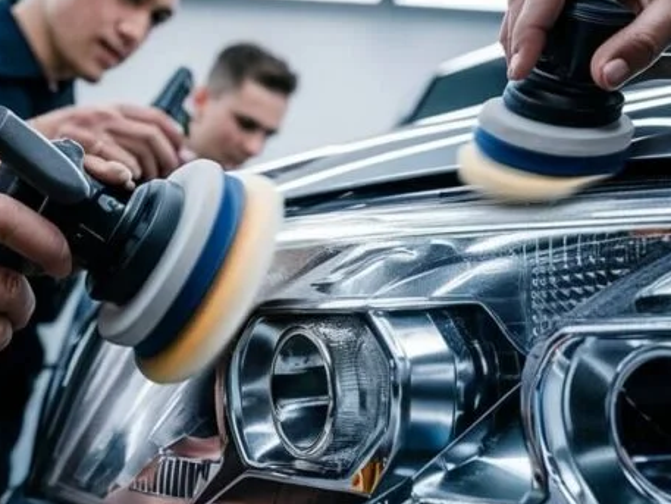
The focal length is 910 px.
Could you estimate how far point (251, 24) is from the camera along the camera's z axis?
5020mm

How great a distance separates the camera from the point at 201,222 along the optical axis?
510 mm

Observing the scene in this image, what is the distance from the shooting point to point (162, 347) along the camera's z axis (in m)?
0.52

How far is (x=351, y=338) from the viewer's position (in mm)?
501

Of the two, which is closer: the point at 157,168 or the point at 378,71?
the point at 157,168

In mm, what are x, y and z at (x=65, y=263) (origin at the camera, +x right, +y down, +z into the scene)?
(-166, 7, 545)

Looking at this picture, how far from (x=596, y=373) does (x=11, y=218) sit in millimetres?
336

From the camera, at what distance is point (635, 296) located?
1.34 ft

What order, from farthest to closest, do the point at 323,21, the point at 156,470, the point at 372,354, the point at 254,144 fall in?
the point at 323,21
the point at 254,144
the point at 156,470
the point at 372,354

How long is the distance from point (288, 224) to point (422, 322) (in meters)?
0.13

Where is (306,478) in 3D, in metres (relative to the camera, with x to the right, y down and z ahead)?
(-0.02, 0.12, 0.50)

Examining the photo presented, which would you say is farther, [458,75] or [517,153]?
[458,75]

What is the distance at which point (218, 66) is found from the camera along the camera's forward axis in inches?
128

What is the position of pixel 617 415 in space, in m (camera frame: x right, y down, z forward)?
(0.12, 0.07, 0.41)

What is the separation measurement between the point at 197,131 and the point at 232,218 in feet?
8.41

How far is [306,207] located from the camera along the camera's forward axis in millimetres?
590

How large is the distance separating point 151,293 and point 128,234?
0.14ft

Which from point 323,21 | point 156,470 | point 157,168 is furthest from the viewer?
point 323,21

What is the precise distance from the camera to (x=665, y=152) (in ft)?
1.49

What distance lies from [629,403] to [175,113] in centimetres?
85

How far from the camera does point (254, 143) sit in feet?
10.5

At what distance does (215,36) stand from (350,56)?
821 millimetres

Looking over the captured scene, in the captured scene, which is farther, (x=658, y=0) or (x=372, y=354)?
(x=658, y=0)
